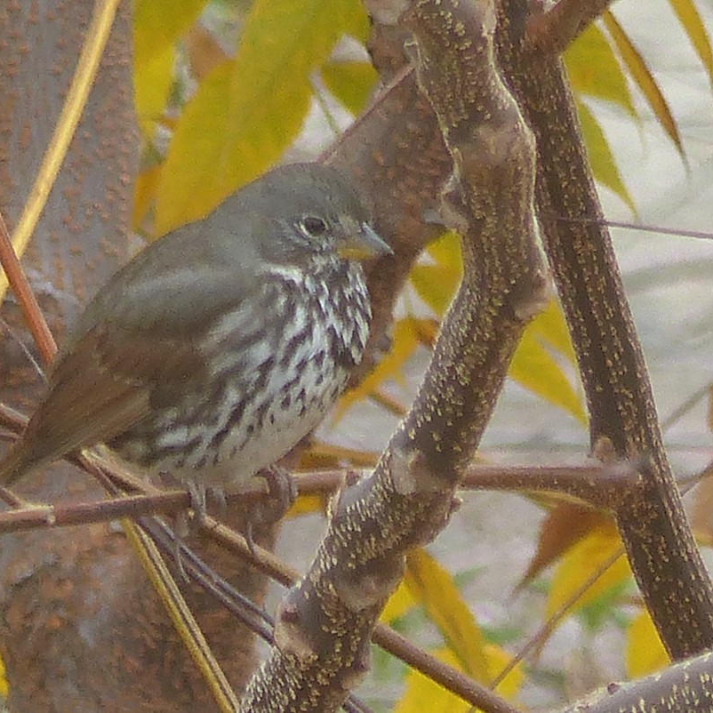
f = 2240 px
1. Can you measure the yellow leaf at x=221, y=147 to the bird at x=215, y=340, in cm?
10
2. Given 50 centimeters, is the bird nearer the camera than that? Reply YES or NO.
NO
3. Please report the distance between the lens and the yellow leaf at x=221, y=147. Report lengths in cm.
61
4. Need depth of the point at x=81, y=276 from the camera. Report lengths in cm.
69
